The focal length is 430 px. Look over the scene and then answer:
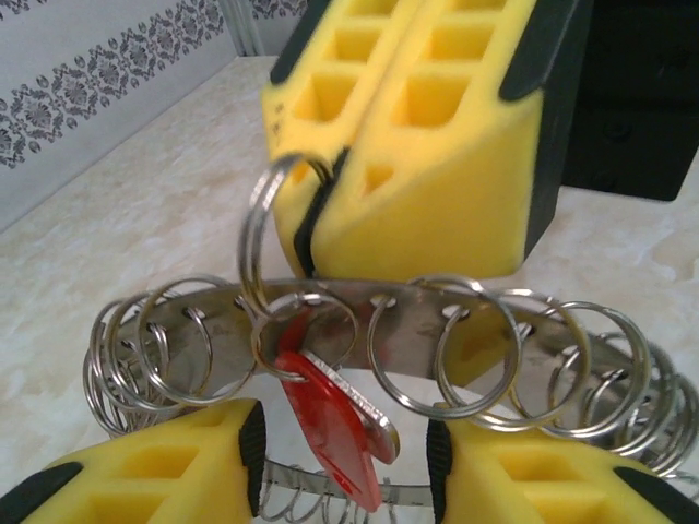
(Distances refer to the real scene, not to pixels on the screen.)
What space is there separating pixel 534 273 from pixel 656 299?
70 millimetres

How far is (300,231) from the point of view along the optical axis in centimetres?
6.5

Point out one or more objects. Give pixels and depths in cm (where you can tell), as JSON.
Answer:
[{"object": "silvery metal keyring", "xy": [224, 329]}, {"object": "marbled beige table", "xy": [132, 218], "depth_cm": 44.6}, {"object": "red plastic-headed key", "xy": [333, 431], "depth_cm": 8.3}, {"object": "thin silvery split ring", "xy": [252, 229]}]

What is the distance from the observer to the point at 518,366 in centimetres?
6.8

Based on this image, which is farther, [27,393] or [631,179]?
[27,393]

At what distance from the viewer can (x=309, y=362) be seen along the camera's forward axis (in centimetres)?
7.5

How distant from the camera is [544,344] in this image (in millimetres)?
74

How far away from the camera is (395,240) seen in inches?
2.55

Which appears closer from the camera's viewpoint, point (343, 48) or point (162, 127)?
point (343, 48)

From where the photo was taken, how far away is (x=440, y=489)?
83mm

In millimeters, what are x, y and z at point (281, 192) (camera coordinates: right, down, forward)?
(-10, -11, 68)

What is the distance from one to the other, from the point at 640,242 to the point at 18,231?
0.597 metres

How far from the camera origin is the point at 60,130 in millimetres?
557

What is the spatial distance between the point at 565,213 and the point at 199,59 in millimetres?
663

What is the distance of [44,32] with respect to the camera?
0.524m

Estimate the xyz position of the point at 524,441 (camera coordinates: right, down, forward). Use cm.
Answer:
(3.1, 3.0, 7.3)

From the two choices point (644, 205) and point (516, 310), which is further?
point (644, 205)
